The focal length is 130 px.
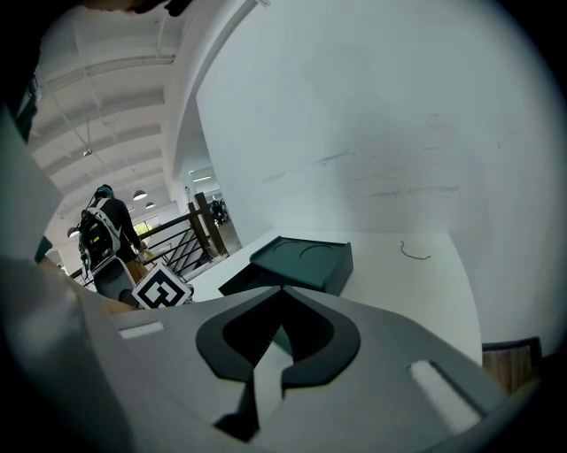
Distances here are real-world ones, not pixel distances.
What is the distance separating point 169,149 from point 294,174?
2.95 meters

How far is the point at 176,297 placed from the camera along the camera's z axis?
14.3 centimetres

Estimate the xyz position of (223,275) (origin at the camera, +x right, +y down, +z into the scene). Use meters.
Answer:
(-0.228, 0.199, 0.460)

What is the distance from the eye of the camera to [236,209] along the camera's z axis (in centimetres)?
103.3

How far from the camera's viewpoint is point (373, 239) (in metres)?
0.40

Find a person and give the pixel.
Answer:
(116, 212)

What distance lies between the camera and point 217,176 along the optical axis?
1.04 m

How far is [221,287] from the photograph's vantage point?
1.007 feet

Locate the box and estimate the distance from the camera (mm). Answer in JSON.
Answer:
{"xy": [305, 259], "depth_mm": 312}

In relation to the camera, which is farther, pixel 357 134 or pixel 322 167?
pixel 322 167

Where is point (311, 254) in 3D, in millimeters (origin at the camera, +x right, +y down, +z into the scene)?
(67, 78, 323)

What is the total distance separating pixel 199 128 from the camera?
1.46 metres

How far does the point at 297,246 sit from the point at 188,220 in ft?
7.90

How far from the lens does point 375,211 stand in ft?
1.34

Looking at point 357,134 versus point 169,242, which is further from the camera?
point 169,242

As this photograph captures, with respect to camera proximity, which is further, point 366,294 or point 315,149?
point 315,149

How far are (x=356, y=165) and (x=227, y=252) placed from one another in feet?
7.86

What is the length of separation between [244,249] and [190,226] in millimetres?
1905

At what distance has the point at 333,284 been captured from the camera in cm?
23.6
